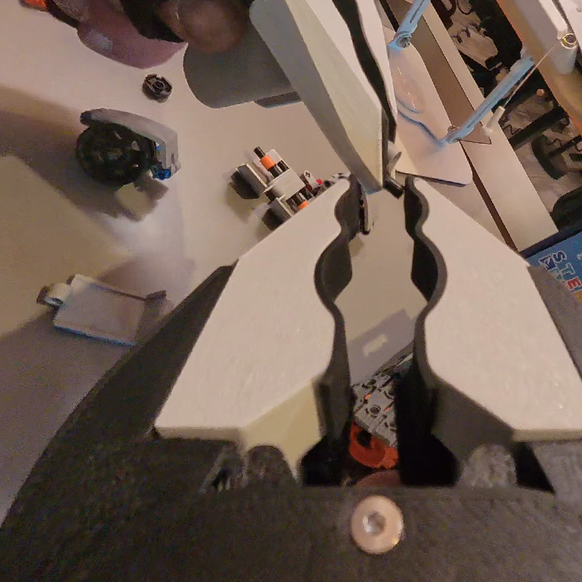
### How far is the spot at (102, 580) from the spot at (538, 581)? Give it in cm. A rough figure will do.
4 cm.

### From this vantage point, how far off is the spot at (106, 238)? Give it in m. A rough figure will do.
0.24 m.

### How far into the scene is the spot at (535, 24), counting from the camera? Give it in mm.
283 mm.

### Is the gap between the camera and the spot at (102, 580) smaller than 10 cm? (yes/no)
Yes.

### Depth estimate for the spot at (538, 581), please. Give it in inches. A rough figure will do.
2 in.

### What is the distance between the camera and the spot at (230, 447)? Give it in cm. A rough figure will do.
7 cm.

